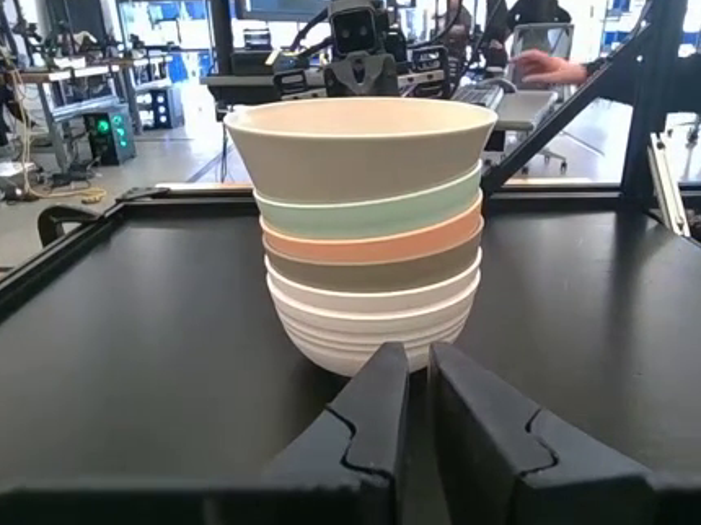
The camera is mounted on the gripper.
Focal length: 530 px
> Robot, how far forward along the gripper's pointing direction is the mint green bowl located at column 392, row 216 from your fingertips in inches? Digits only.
7.7
